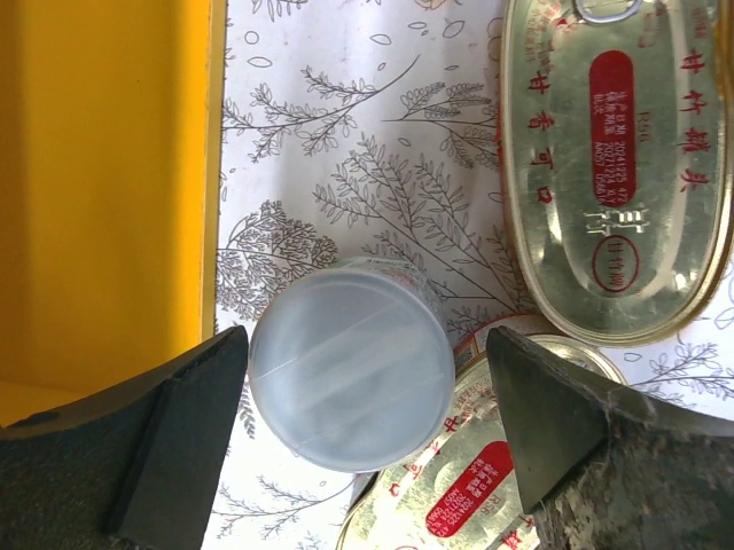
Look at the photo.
Distance between the spot at column 647, row 340 and the spot at column 431, row 267 please
(in m) Format: JSON
=> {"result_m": 0.089}
Depth reading at the spot at column 326, row 450 (m)? Format: JSON
=> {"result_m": 0.136}
What is the Euclidean distance between the spot at column 291, row 399 and the spot at column 326, row 450 (m)? Format: JSON
=> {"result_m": 0.019}
Camera-to-spot at column 528, row 226 range (m)? Format: JSON
=> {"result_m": 0.158}
Tell me the distance from the viewpoint to the spot at column 397, row 496. (in m) Format: JSON
=> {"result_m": 0.181}
depth of the spot at column 509, row 356
(in m) Format: JSON
=> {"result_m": 0.129}
